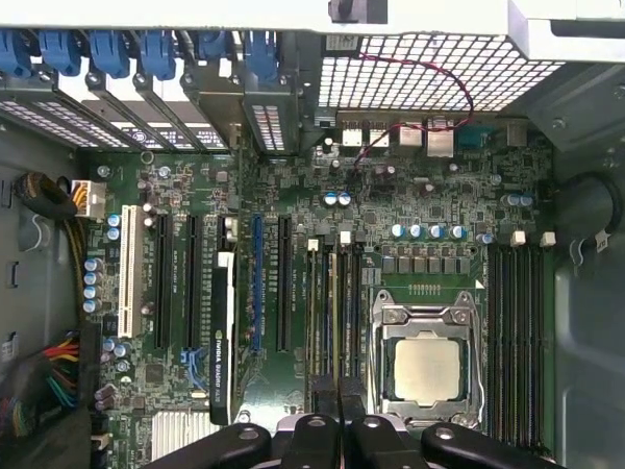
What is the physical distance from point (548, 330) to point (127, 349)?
28.6 cm

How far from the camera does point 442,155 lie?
0.258 m

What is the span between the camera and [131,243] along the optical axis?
0.265m

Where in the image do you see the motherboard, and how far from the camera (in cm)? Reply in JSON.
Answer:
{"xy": [292, 189], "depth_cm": 28.4}

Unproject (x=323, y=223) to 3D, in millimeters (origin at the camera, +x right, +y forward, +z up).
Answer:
(7, 277, 7)

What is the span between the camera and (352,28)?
5.36 inches

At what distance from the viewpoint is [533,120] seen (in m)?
0.241

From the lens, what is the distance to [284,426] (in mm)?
116

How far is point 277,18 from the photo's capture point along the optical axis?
135 mm

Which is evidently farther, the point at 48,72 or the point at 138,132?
the point at 138,132

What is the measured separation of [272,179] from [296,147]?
30 millimetres

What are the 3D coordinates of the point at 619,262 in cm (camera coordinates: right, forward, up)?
(17.2, 22.9, -1.5)

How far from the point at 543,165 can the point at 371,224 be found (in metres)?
0.129

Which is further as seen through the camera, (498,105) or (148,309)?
(148,309)

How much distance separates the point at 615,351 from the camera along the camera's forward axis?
232 mm

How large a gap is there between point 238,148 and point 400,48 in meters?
0.093

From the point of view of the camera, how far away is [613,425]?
232 millimetres

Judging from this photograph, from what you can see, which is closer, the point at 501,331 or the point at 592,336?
the point at 592,336
